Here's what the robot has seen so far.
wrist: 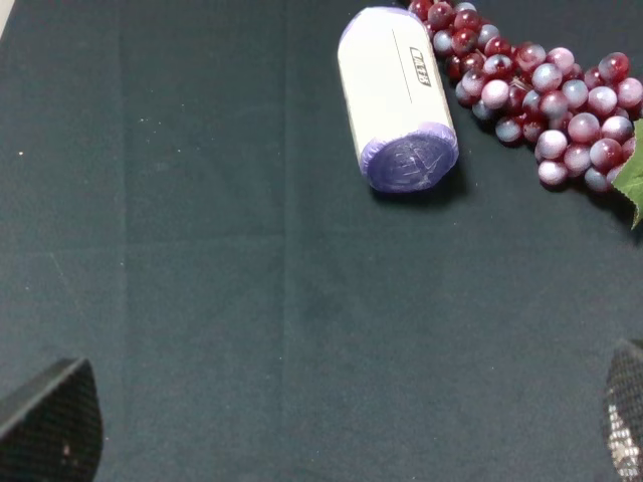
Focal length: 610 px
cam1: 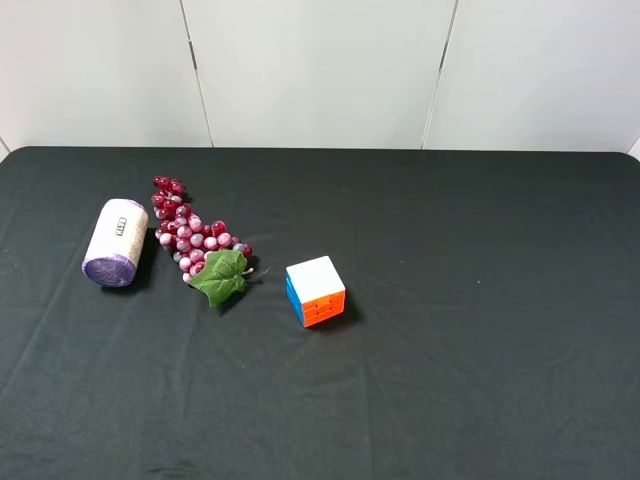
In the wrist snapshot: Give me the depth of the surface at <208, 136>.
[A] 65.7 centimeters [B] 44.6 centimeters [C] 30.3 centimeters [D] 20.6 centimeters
[B]
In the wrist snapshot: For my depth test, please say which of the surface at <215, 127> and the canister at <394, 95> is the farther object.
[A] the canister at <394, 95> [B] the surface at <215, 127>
[B]
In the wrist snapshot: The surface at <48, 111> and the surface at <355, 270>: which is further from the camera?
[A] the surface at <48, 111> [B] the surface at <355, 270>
[A]
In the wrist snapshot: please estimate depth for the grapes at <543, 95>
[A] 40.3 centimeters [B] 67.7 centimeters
[A]
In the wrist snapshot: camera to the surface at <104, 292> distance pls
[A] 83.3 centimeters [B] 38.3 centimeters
[B]
